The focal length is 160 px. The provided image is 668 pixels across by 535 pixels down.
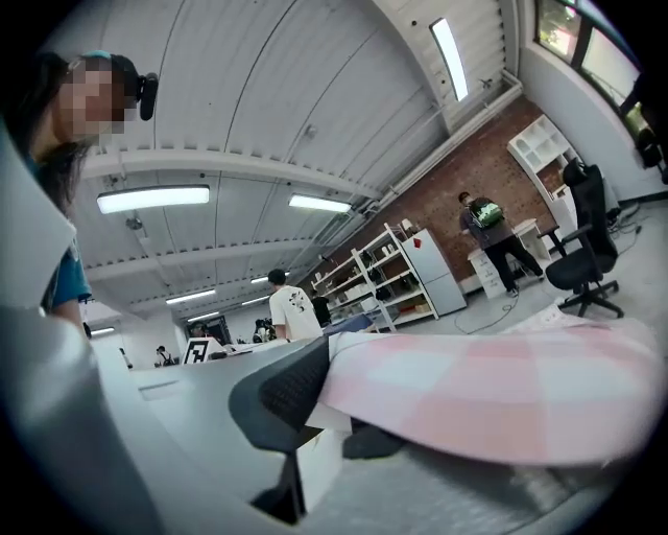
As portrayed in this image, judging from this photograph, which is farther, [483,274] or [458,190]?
[458,190]

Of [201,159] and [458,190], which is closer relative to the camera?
[201,159]

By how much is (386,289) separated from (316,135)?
2.752m

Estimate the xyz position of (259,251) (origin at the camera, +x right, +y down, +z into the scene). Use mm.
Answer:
(-1566, -182, 3031)

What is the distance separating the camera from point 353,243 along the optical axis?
4.023 metres

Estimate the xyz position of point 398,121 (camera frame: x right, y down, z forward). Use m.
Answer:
(0.834, -1.879, 1.668)

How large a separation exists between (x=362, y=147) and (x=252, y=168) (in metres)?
1.494

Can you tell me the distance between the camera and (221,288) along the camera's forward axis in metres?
3.893

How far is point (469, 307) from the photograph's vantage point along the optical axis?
193.2 centimetres

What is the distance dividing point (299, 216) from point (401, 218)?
2039 millimetres

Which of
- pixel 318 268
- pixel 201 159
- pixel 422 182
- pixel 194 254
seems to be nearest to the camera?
pixel 201 159

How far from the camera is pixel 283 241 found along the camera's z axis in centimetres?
342.1

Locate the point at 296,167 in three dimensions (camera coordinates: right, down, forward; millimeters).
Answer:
(-500, -1165, 1807)

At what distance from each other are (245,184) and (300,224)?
1460 mm

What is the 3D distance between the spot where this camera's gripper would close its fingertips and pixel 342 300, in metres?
3.873

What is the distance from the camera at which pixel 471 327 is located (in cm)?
143.8

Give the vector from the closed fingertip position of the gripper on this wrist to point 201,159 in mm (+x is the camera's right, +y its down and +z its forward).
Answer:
(-1219, -972, 931)

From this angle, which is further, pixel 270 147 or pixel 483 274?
pixel 483 274

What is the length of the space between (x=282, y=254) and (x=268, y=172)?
8.564 feet

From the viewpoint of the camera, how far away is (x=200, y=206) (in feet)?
5.261

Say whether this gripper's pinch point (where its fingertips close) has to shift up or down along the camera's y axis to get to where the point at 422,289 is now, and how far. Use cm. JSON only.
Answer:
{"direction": "down", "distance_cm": 43.3}

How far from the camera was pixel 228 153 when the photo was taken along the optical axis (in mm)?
1231

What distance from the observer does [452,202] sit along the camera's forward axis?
2.356 m

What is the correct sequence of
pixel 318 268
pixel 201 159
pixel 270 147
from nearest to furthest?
pixel 201 159 < pixel 270 147 < pixel 318 268

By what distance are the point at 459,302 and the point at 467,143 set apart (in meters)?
2.744

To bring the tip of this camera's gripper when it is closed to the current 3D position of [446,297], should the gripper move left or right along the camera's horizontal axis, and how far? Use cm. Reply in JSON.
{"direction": "right", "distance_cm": 172.7}

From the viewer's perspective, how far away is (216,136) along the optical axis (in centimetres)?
102.7
